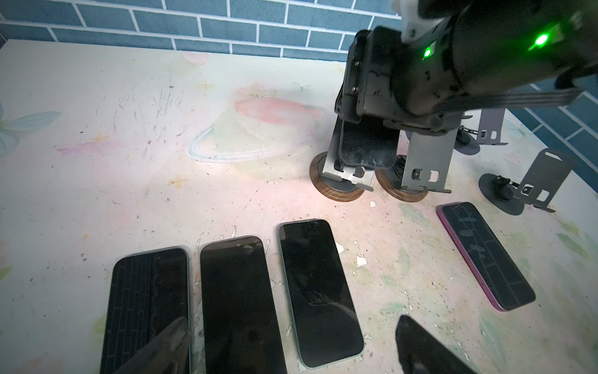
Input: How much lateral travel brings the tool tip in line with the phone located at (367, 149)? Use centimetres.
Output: 8.9 to the right
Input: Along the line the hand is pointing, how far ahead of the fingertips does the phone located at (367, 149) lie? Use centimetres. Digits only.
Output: 17.3
